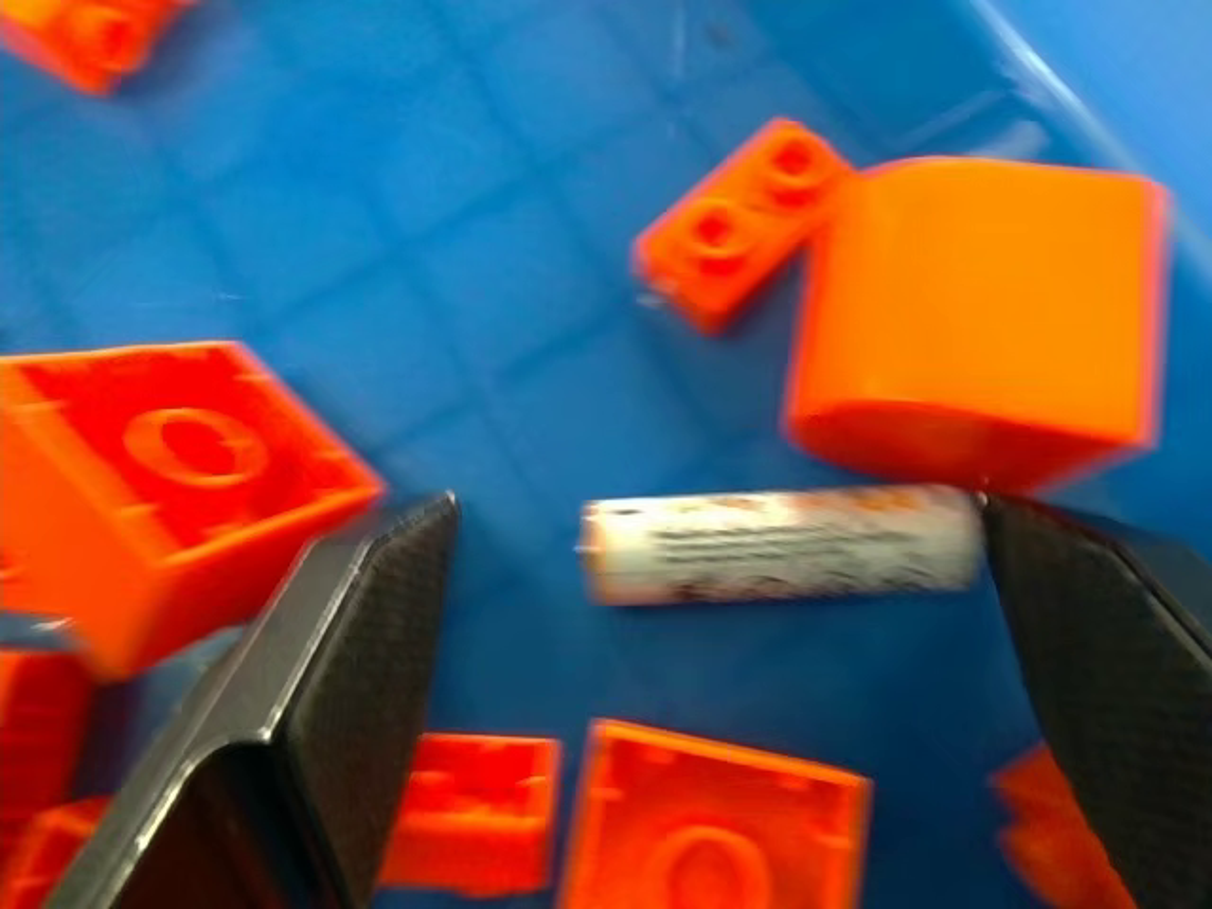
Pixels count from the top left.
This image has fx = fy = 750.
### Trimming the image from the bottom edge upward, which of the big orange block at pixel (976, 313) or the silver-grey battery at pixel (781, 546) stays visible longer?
the big orange block

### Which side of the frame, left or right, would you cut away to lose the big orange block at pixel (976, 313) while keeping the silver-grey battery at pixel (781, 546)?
right

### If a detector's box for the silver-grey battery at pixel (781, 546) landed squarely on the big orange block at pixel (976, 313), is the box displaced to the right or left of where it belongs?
right

